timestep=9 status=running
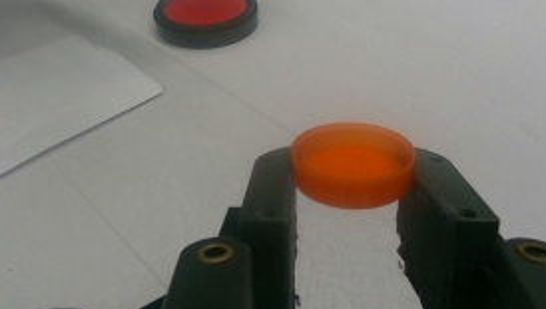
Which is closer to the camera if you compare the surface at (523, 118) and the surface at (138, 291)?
the surface at (138, 291)
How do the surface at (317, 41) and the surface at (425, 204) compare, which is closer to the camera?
the surface at (425, 204)
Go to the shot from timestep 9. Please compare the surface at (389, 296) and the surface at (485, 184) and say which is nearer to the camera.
the surface at (389, 296)
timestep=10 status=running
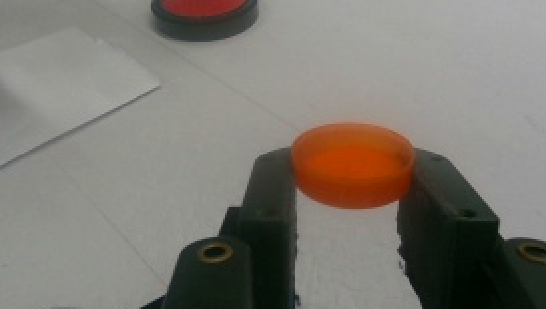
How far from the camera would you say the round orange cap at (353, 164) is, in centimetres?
10.2 cm
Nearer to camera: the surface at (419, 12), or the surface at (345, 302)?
the surface at (345, 302)
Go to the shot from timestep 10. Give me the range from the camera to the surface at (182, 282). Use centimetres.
6.3 cm
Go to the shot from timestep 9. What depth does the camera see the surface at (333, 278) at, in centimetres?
15.8 cm
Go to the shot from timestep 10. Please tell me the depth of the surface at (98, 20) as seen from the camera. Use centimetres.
29.8 cm
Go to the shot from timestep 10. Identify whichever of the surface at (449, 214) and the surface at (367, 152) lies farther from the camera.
the surface at (367, 152)
